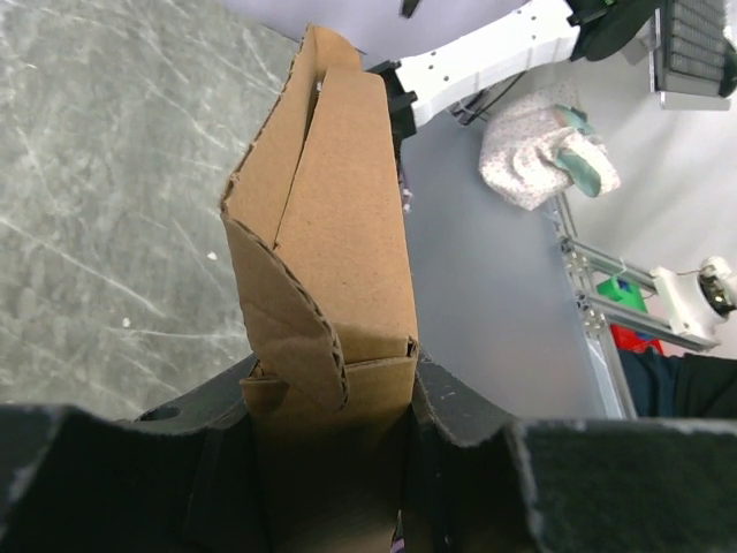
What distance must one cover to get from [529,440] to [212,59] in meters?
0.670

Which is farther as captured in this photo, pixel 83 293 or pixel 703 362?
pixel 703 362

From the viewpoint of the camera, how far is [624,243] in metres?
1.426

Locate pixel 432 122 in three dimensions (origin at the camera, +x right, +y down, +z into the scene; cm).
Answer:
(11.7, -27.9, 80.2)

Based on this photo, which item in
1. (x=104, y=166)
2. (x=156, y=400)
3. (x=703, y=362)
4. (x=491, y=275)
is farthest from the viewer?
(x=703, y=362)

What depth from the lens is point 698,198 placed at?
4.117 ft

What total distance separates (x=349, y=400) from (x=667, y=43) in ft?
2.198

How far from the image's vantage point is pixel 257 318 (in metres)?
0.081

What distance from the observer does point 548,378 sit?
0.651 metres

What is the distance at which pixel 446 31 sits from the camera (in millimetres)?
756

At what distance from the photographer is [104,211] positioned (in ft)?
1.382

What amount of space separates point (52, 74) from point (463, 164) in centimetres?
59.5

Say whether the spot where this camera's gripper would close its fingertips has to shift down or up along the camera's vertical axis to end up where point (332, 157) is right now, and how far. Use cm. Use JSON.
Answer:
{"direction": "up", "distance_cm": 5.3}

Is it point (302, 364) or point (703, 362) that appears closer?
point (302, 364)

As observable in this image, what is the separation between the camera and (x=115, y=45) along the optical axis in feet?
1.699

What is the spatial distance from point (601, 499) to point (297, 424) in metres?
0.047

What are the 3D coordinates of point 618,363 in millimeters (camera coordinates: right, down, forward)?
(430, 143, 762)

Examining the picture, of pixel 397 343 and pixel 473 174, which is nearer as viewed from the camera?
pixel 397 343

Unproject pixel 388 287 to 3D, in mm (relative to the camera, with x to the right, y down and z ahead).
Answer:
(4, 2, 90)

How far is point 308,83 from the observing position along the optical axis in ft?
0.556

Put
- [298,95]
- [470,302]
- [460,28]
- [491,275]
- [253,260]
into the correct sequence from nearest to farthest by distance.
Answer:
[253,260], [298,95], [470,302], [491,275], [460,28]

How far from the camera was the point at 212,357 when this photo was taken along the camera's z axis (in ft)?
1.354

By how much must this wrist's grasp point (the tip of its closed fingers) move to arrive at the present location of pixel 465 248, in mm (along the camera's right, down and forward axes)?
(155, -65, 534)

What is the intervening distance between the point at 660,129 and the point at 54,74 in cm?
120.5

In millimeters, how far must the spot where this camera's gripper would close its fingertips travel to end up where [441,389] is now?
61

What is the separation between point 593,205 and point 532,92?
1.935 ft

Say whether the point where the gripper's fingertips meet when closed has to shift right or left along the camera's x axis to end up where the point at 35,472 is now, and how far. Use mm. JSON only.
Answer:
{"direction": "left", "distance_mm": 17}
